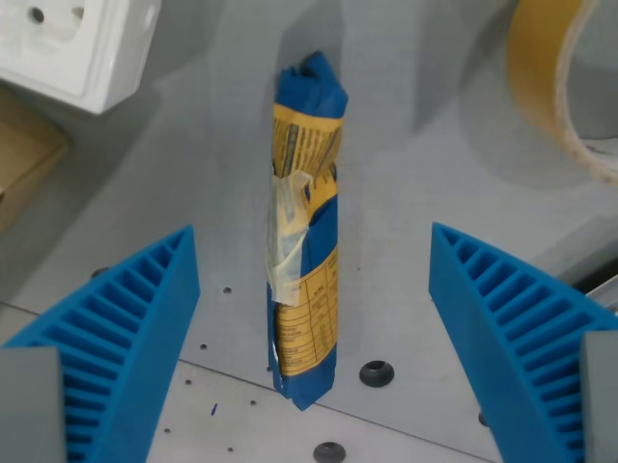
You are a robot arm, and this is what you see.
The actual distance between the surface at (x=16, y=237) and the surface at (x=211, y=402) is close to 12.7 centimeters.
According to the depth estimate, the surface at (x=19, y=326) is 28.9 centimeters from the camera.
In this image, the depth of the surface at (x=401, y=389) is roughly 30.9 centimeters.
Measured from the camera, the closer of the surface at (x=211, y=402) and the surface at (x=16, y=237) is the surface at (x=16, y=237).
